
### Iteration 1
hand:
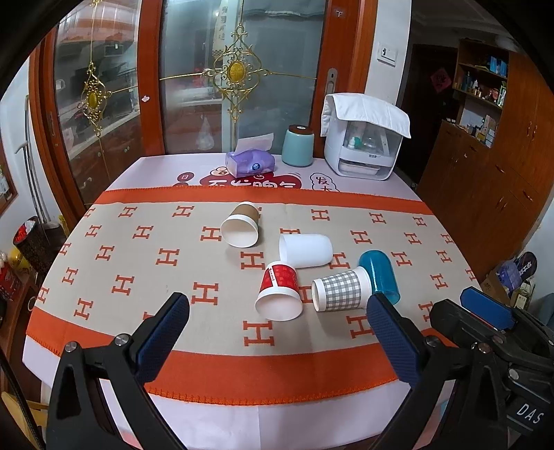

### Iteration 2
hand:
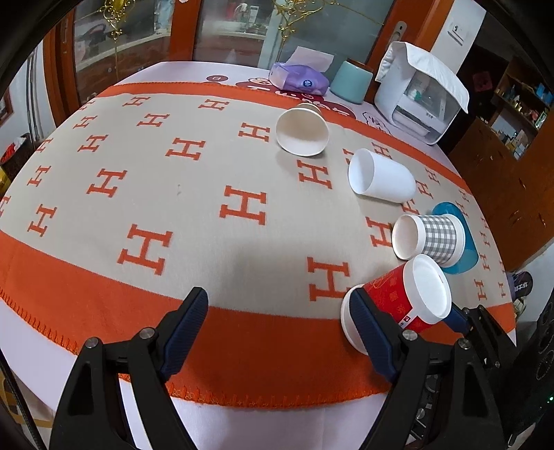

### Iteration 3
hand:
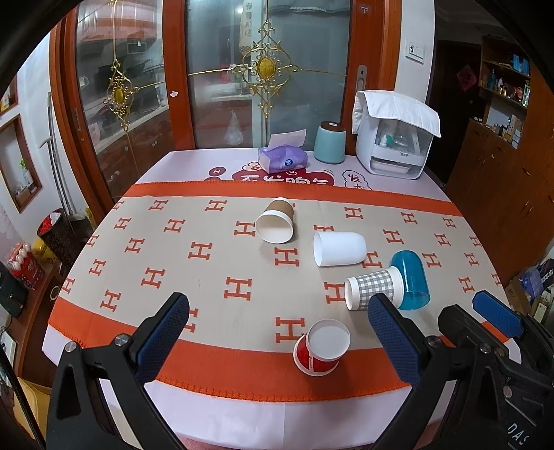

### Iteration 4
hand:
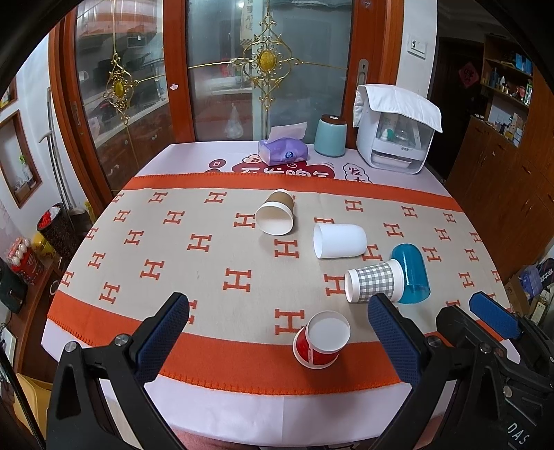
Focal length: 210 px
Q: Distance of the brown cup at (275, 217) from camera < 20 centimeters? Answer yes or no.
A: no
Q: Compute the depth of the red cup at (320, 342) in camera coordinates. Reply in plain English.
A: The distance between the camera and the red cup at (320, 342) comes out to 21.8 centimeters.
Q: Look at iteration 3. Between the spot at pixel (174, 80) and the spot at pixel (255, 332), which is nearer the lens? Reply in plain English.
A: Between the spot at pixel (255, 332) and the spot at pixel (174, 80), the lens is nearest to the spot at pixel (255, 332).
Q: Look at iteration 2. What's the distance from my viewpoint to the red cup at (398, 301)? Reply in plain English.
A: The depth of the red cup at (398, 301) is 12.1 centimeters.
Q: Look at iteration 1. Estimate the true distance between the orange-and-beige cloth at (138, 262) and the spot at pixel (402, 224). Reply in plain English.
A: Straight-line distance, the orange-and-beige cloth at (138, 262) to the spot at pixel (402, 224): 68.4 centimeters.
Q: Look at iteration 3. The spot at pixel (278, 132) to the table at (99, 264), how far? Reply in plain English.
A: The table at (99, 264) lies at a distance from the spot at pixel (278, 132) of about 77.0 centimeters.
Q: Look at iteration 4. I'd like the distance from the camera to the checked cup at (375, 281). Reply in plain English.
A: The distance from the camera to the checked cup at (375, 281) is 29.4 centimeters.
